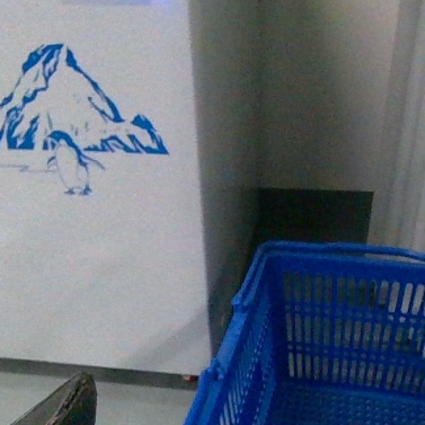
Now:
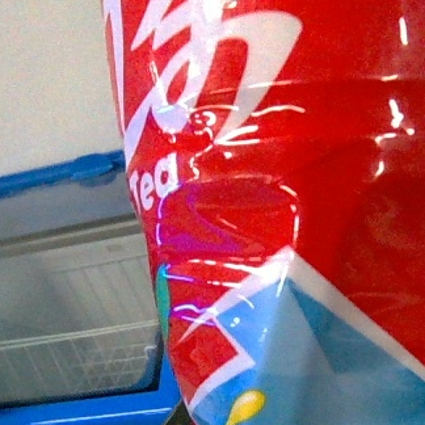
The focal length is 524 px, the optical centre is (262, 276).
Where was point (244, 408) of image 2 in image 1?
moved
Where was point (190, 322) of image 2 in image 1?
moved
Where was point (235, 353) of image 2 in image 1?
moved
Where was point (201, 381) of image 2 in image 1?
moved
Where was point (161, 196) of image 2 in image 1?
moved
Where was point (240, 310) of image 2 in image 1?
moved
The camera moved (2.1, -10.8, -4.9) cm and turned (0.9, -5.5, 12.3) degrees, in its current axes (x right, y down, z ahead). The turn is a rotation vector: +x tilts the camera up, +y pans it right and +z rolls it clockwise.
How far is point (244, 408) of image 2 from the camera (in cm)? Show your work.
Same point in image 1: it moved, so can't triangulate
Depth: about 6.3 cm
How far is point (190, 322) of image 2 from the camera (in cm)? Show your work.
Same point in image 1: it moved, so can't triangulate
Depth: about 6.8 cm
